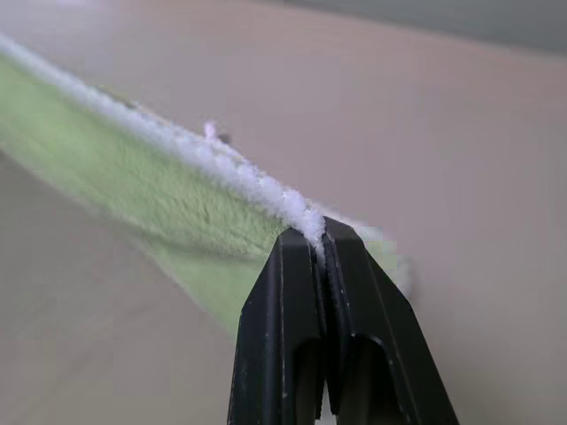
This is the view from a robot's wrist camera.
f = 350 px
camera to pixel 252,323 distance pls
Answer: 6.4 cm
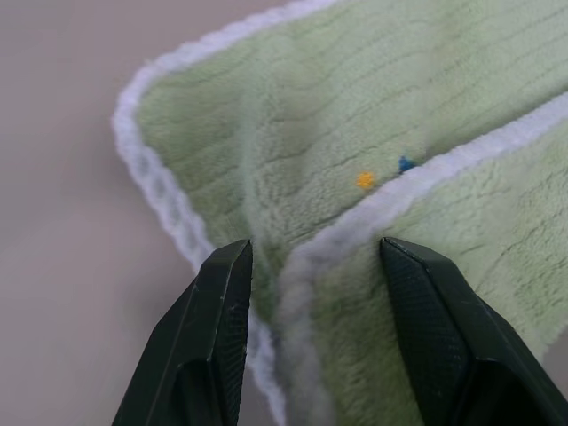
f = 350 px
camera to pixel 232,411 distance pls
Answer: 6.8 cm
